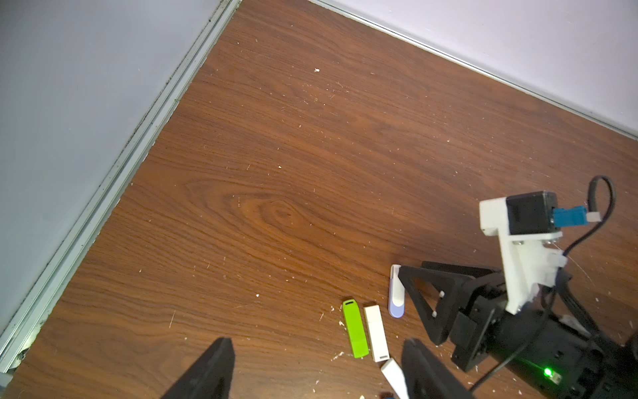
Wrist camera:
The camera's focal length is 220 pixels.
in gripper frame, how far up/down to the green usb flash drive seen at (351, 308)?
0.125 m down

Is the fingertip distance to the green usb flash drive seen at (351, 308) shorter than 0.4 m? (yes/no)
Yes

